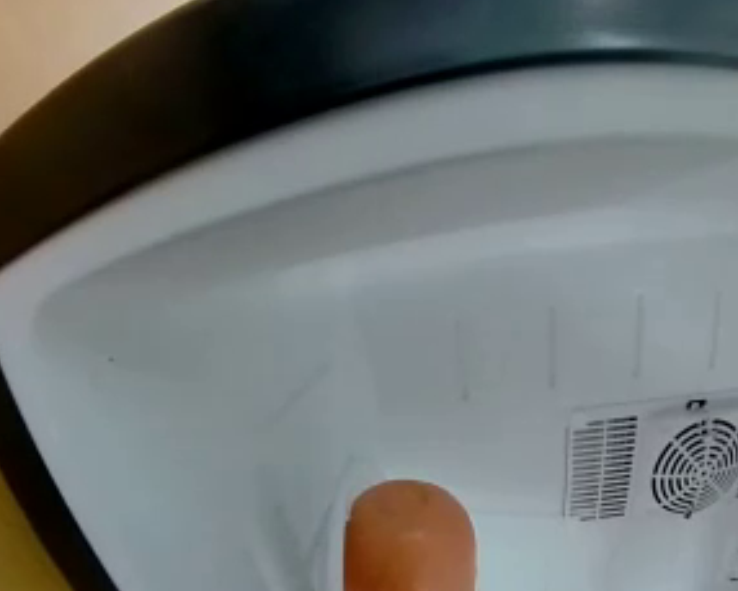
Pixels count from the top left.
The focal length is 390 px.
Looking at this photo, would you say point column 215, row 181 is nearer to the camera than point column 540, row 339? Yes.
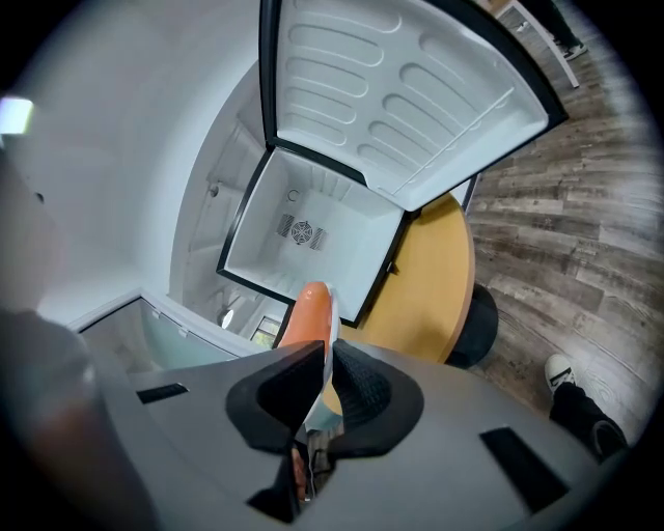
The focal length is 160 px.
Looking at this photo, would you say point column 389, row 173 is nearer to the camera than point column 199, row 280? Yes.
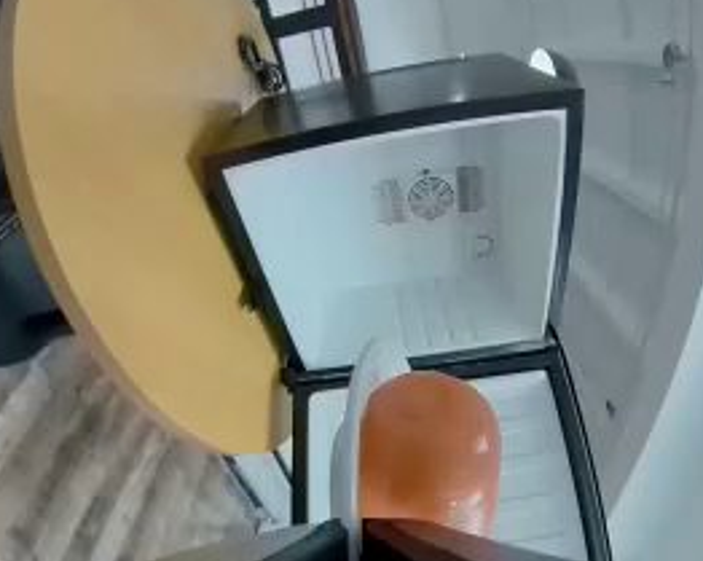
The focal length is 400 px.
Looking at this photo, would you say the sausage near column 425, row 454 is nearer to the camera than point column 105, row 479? Yes.
